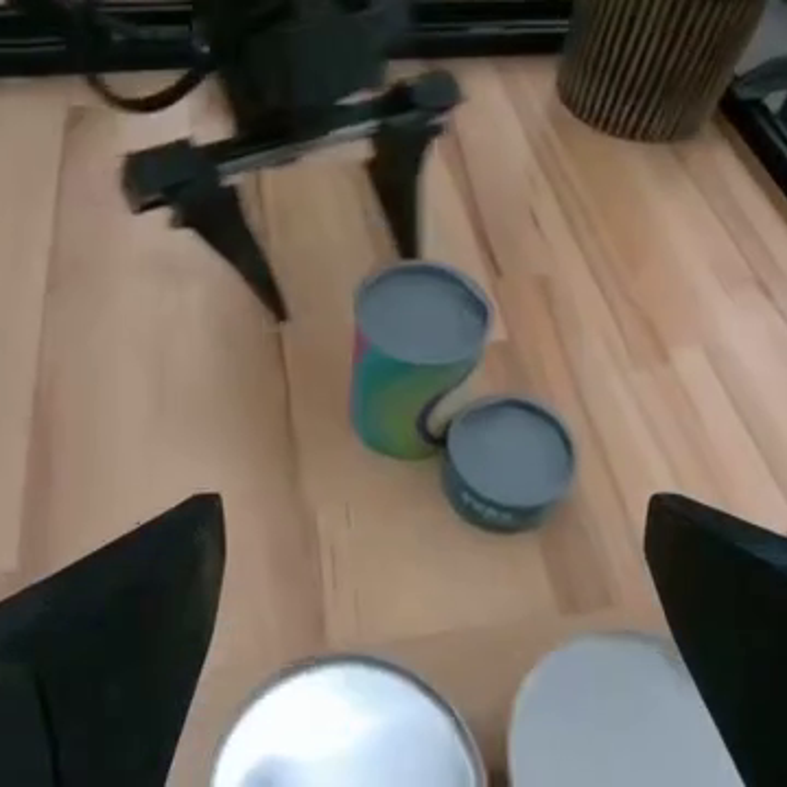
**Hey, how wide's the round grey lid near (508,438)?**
2.5 in

